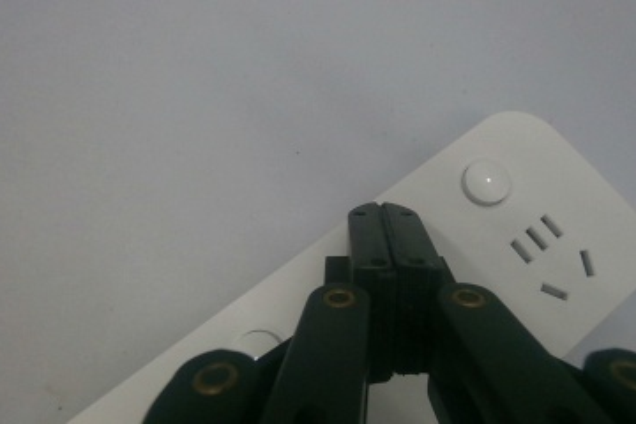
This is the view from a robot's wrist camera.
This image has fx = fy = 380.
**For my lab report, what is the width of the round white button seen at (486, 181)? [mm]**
15 mm

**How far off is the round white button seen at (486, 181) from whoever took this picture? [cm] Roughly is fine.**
11 cm

